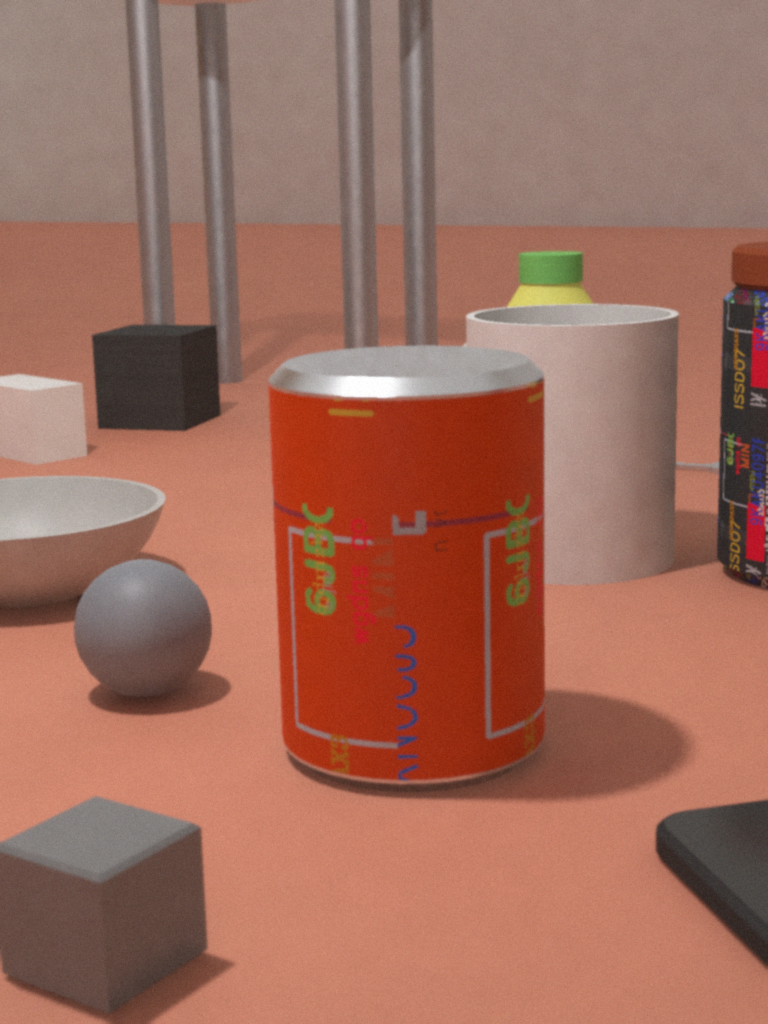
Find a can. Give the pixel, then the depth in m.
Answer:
[410,563], 0.397 m

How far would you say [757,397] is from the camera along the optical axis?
0.58 m

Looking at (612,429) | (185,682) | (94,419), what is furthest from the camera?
(94,419)

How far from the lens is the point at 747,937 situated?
1.075ft

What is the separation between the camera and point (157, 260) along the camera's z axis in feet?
3.58

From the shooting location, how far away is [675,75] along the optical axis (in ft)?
10.53

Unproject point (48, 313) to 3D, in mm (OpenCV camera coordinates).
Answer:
(-372, -220, 1742)

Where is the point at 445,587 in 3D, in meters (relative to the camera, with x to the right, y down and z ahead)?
(0.016, 0.019, 0.399)

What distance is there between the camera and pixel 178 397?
967mm

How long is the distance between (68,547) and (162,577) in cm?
9.9

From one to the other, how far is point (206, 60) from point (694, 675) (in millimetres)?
756

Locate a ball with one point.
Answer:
(143, 628)

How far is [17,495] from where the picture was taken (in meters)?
0.66

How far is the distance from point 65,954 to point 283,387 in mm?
157

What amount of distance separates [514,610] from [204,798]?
0.313ft

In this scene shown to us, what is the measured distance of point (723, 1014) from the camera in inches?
12.02

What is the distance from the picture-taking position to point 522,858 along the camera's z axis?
1.229 feet

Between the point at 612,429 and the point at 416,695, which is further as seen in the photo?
the point at 612,429
